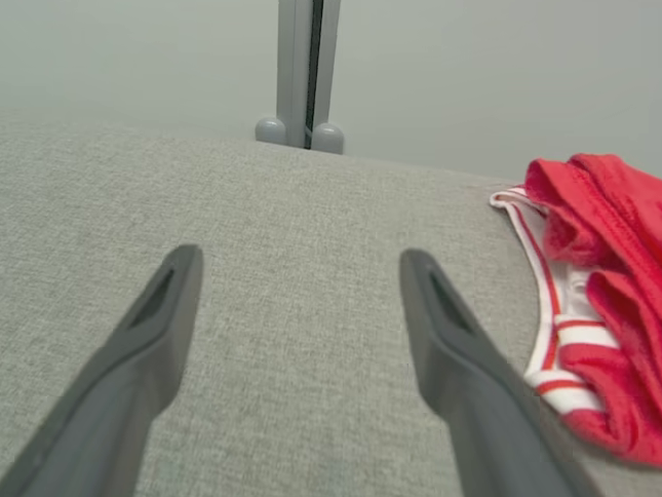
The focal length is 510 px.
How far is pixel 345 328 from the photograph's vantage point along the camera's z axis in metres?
0.195

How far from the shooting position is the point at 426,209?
27.4 cm

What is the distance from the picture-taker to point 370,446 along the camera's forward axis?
0.158 m

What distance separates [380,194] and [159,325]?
0.217 m

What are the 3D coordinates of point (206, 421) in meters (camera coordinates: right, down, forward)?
(-0.040, 0.055, 0.158)

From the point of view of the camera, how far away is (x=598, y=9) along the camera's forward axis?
48.0 centimetres

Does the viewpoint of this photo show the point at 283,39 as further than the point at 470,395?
Yes

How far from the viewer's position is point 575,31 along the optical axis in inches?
19.51

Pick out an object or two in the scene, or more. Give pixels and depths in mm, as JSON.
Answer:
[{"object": "grey post", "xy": [304, 5], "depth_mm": 524}]

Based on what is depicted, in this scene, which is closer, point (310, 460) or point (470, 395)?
point (470, 395)

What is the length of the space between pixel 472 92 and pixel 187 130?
13.80 inches

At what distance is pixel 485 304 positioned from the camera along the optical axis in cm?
21.5

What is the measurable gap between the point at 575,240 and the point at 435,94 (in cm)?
38.8

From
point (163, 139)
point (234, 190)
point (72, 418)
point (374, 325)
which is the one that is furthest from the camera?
point (163, 139)

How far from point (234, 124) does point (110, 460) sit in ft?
1.943

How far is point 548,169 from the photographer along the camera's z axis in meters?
0.250

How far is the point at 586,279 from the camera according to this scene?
0.650ft

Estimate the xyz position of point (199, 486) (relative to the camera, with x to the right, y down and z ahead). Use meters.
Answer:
(-0.038, 0.068, 0.143)
